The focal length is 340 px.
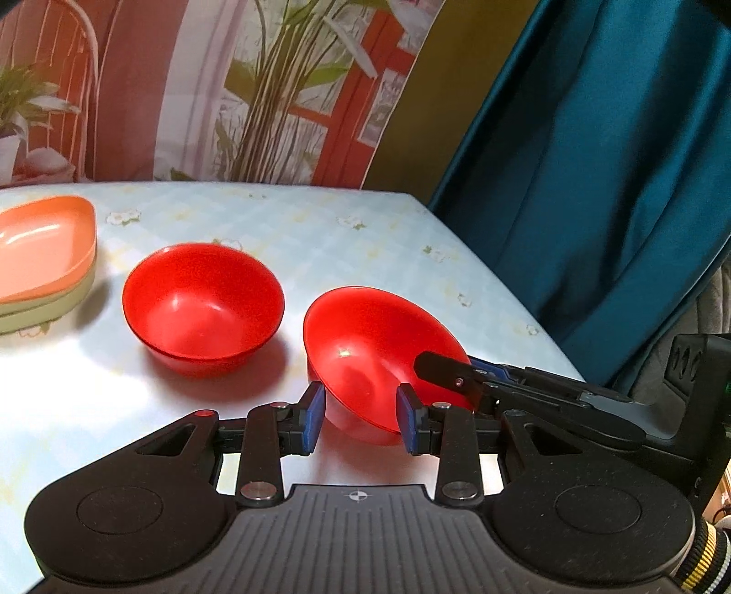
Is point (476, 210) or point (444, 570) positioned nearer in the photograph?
point (444, 570)

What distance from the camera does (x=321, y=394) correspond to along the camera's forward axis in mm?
128

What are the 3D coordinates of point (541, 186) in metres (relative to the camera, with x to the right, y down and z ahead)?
(0.272, -0.181, 0.438)

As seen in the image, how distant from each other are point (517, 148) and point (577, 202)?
17.5 centimetres

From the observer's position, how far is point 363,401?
0.207 m

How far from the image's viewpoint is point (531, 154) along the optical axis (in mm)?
471

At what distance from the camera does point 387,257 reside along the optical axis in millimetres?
431

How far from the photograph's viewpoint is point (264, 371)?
23.6cm

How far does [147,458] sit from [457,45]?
736 millimetres

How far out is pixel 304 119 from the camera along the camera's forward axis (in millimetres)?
501

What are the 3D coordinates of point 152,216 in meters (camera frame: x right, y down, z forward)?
(-0.235, -0.104, 0.330)

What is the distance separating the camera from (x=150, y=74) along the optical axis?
1.112ft

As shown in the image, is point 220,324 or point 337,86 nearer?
point 220,324

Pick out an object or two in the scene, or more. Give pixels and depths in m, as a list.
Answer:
- stacked bowls (201, 302): 0.249 m

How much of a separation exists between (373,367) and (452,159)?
665mm

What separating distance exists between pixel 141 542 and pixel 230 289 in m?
0.231

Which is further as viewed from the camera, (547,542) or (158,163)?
(158,163)

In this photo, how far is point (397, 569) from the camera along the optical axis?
0.041 meters
